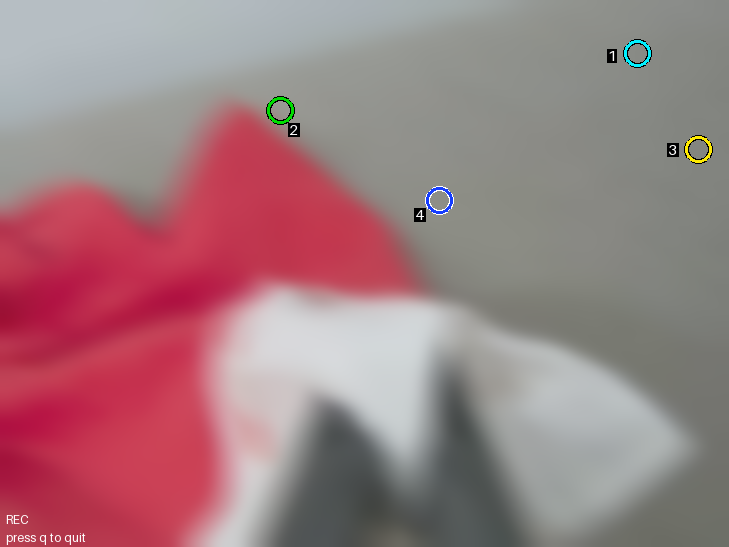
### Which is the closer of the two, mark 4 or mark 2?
mark 4

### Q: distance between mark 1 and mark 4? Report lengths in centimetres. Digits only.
11.7

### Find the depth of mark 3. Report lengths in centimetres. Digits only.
26.0

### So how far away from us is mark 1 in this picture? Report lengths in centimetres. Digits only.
29.6

